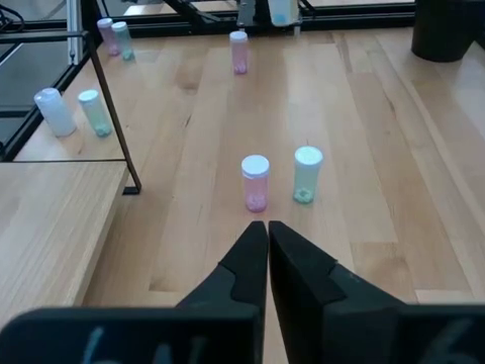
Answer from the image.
From the fingertips, the distance to the pink bottle at 256,182 comes to 21.0 centimetres.
The distance between the lens and the green bottle at 307,175 is 32.4 centimetres.
With the gripper as reference, the green bottle at 307,175 sits to the right.
